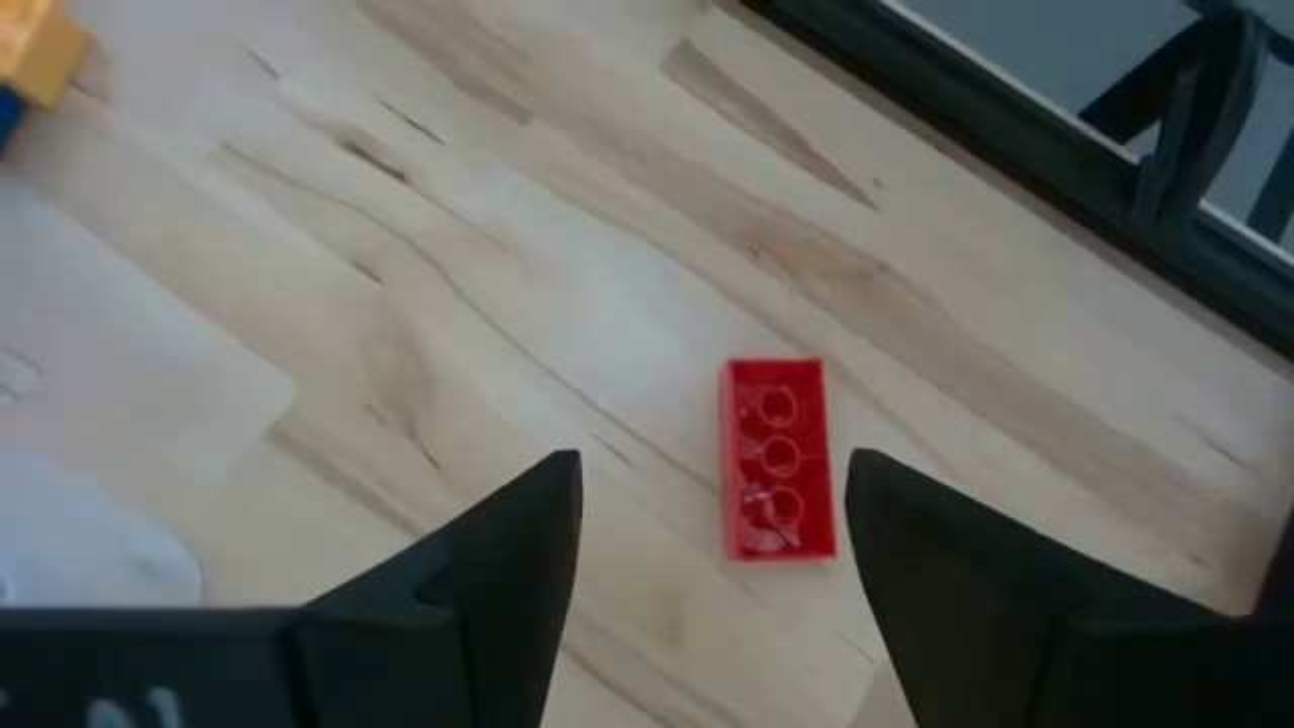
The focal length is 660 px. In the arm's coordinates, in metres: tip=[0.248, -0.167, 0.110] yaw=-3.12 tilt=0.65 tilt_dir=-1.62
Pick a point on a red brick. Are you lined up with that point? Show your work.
Red brick: at (779, 482)
Going straight down, the gripper lands at: (668, 521)
Offset right in the picture ≈ 0.034 m
Offset up in the picture ≈ 0.011 m
Picture right, in the arm's axes = (cos(yaw), sin(yaw)) = (cos(-3.12), sin(-3.12)) = (-1.000, -0.022)
Picture up, in the arm's axes = (-sin(yaw), cos(yaw)) = (0.022, -1.000)
Move = offset right · picture right + offset up · picture up = 0.034 · (-1.000, -0.022) + 0.011 · (0.022, -1.000) = (-0.034, -0.012) m
Target = tip + move = (0.248, -0.167) + (-0.034, -0.012) = (0.214, -0.179) m
Length of the move = √((-0.034)² + (-0.012)²) = 0.036 m
Lined up (within 0.02 m)? 0.036 ≥ 0.02, so no
